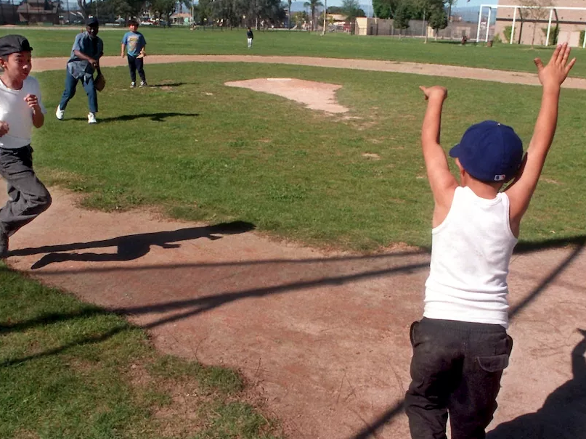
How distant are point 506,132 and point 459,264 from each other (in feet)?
1.85

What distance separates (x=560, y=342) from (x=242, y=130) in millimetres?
8057

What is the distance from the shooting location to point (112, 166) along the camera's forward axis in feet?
28.1

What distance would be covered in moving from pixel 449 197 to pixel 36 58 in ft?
81.7

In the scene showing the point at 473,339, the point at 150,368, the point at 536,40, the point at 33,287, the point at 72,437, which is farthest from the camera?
the point at 536,40

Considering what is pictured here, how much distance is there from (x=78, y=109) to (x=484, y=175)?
40.1 feet

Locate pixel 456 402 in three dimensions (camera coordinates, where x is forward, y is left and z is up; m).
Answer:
(2.71, -0.69, -0.77)

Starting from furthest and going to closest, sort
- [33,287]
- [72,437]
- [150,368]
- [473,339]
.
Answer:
[33,287] > [150,368] > [72,437] > [473,339]

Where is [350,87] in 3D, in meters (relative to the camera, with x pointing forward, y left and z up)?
(18.42, -1.60, 3.67)

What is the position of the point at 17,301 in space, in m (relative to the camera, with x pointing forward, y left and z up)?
(4.60, 1.92, -0.57)

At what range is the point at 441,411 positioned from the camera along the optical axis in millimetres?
2803

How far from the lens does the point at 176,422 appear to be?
328 centimetres

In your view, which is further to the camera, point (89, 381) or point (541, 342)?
point (541, 342)

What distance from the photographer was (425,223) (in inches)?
262

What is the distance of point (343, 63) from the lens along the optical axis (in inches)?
1118

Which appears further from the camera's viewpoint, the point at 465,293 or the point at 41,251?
the point at 41,251

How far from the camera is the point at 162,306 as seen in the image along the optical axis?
15.2 feet

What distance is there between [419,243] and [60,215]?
356 centimetres

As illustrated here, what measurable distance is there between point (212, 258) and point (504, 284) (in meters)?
3.27

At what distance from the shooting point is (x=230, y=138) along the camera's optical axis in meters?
10.8

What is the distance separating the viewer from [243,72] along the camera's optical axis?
855 inches

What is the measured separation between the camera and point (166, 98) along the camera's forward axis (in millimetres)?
15259

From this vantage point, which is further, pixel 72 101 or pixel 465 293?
pixel 72 101
